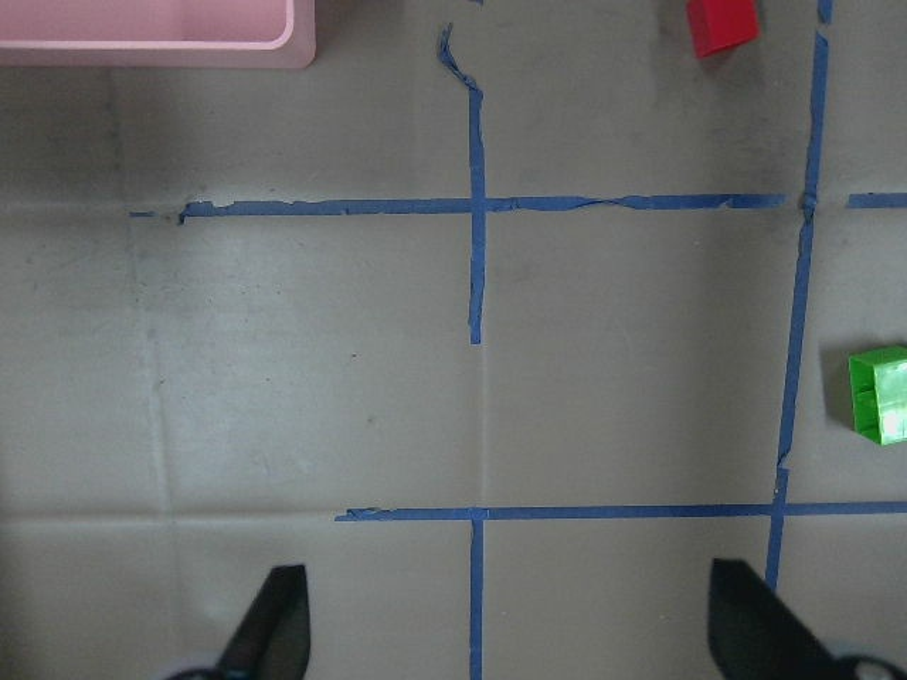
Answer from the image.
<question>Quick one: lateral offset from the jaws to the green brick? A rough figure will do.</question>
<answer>29 cm to the right</answer>
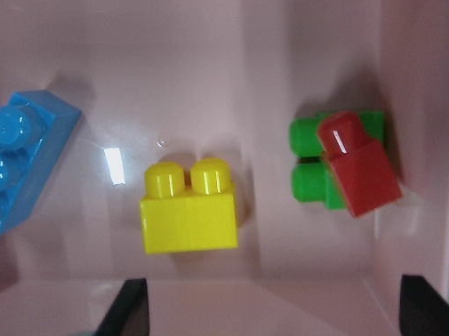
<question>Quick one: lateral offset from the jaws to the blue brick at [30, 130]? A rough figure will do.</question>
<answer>14 cm to the left</answer>
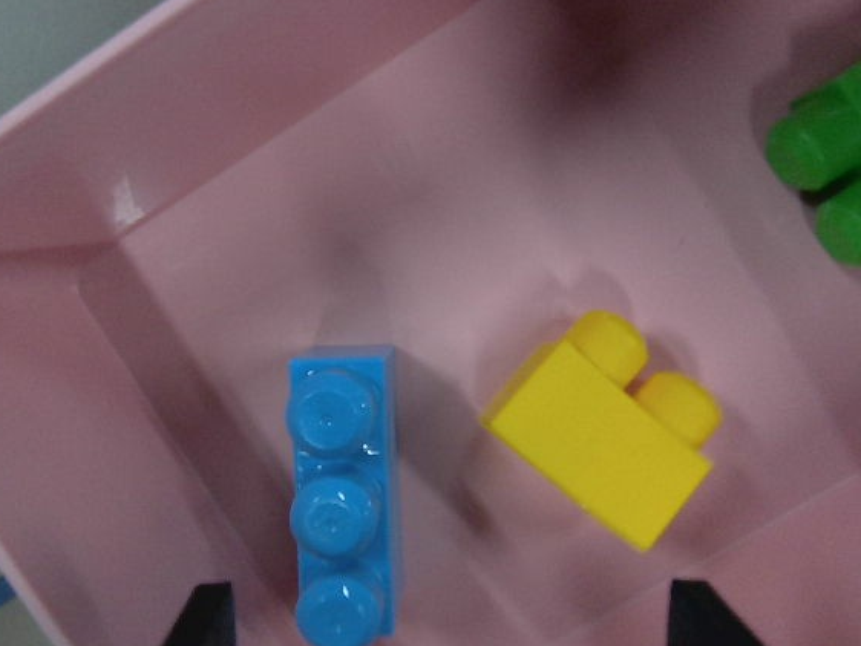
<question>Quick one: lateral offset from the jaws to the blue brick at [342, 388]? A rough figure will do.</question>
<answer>3 cm to the left</answer>
